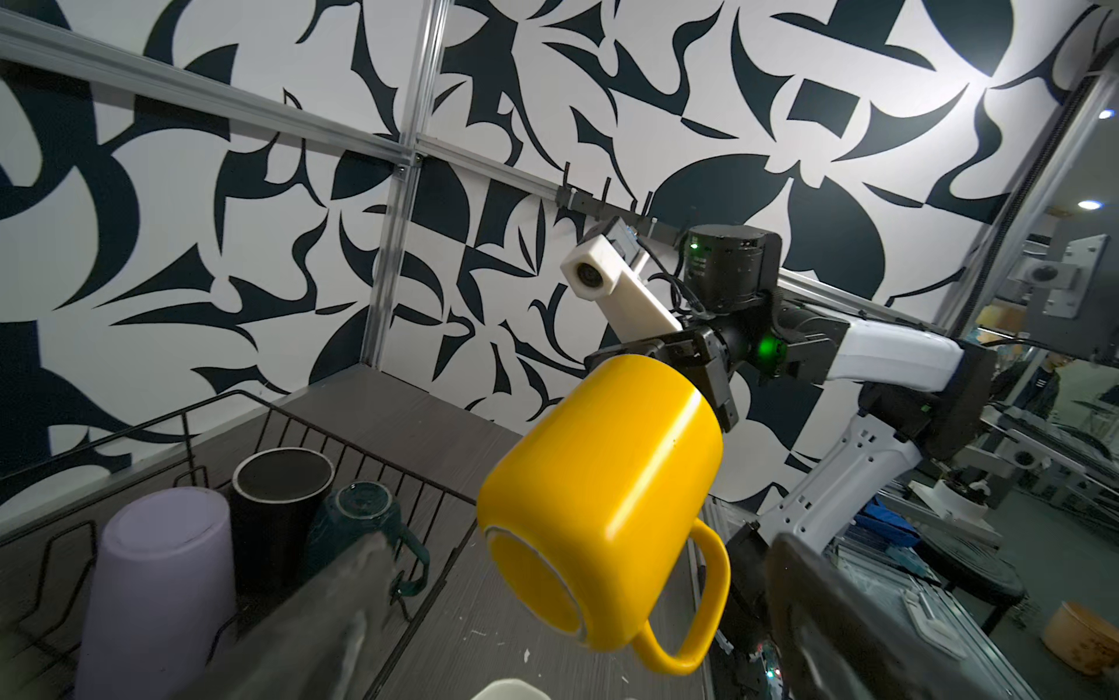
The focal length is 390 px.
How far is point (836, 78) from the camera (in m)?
0.668
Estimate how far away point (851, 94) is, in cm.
67.0
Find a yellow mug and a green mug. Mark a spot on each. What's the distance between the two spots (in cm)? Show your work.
Yellow mug: at (592, 497), depth ≈ 13.9 cm
Green mug: at (359, 511), depth ≈ 34.5 cm
Offset in the image plane ≈ 21.6 cm
Depth offset = 34.5 - 13.9 = 20.6 cm
Straight-line distance = √(offset in the image plane² + depth offset²) = √(21.6² + 20.6²) = 29.8 cm
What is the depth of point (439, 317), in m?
0.892
